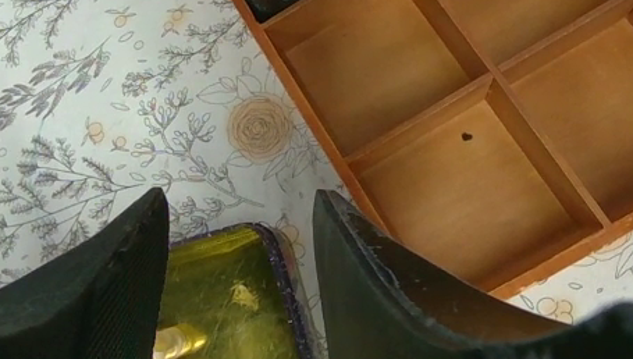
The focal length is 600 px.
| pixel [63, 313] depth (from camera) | 7 cm. |
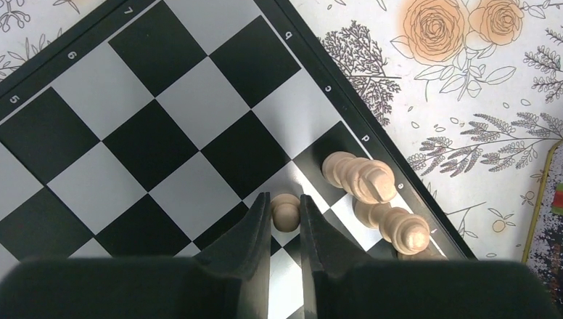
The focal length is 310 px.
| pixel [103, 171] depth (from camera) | 15 cm. |
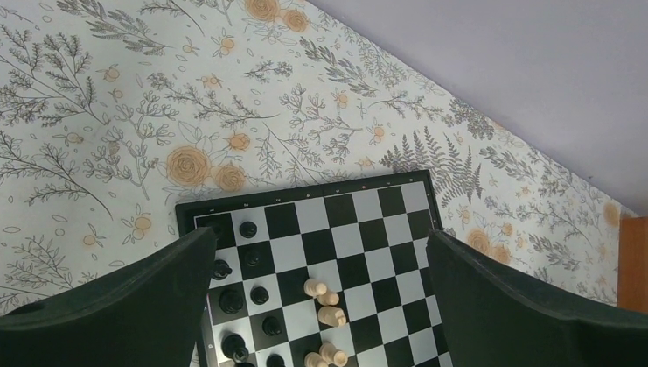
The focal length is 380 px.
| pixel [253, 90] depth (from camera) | 40 cm. |
